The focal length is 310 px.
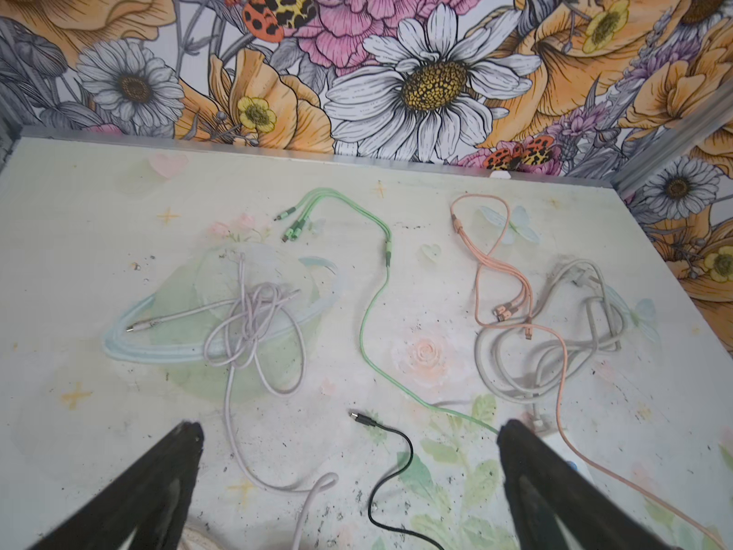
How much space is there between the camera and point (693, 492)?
424 millimetres

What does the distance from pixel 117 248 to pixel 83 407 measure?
17.3cm

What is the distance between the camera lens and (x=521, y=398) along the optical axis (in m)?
0.417

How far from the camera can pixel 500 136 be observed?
0.610 m

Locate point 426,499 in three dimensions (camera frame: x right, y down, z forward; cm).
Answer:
(6.2, 21.9, 33.5)

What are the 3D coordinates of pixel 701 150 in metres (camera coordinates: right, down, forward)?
(0.676, -0.236, 0.654)

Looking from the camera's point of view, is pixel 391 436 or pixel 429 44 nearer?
pixel 391 436

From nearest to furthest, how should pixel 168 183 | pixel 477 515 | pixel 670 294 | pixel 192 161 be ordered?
1. pixel 477 515
2. pixel 168 183
3. pixel 192 161
4. pixel 670 294

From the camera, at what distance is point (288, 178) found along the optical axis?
492 millimetres

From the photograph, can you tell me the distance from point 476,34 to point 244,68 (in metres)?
0.336

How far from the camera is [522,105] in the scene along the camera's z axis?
0.555 m

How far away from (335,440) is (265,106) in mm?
458

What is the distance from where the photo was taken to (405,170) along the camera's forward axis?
0.578 metres

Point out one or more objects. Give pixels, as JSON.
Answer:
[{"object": "pale lilac cable", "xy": [255, 315]}, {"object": "green cable", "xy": [362, 334]}, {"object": "black cable", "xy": [411, 448]}]

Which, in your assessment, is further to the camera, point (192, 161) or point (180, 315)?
point (192, 161)

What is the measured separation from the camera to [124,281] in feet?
1.150

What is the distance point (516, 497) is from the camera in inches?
3.75

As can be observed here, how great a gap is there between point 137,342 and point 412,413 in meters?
0.317
